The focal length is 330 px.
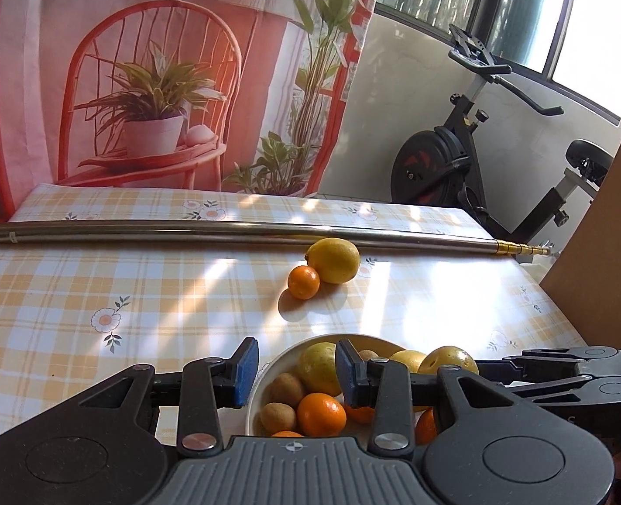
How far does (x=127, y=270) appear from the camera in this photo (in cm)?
32.9

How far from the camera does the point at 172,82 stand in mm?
554

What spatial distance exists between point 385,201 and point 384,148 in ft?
1.05

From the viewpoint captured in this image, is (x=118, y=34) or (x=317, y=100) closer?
(x=118, y=34)

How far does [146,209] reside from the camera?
0.43 meters

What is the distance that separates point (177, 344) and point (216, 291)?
0.268 feet

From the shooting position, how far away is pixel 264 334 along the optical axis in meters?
0.31

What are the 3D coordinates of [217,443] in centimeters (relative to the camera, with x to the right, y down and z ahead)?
(-1.9, 4.0, 5.8)

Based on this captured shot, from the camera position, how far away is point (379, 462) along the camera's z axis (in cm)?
5.2

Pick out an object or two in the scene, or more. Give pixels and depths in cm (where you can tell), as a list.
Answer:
- lemon [334, 260]: 37.5 cm
- small orange [304, 282]: 35.2 cm
- exercise bike [454, 170]: 120.3 cm
- brown panel [597, 218]
- long steel pole [214, 230]: 39.2 cm

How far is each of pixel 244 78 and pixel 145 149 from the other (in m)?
0.29

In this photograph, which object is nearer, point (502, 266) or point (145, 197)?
point (145, 197)

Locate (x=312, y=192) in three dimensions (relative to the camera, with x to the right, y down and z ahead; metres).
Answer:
(0.009, -0.233, 1.260)

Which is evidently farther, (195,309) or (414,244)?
(414,244)

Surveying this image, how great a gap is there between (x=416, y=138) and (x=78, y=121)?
1392 mm

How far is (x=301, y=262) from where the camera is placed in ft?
1.38

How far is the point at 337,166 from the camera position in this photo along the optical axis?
1.64 m

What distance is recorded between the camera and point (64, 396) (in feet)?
0.64
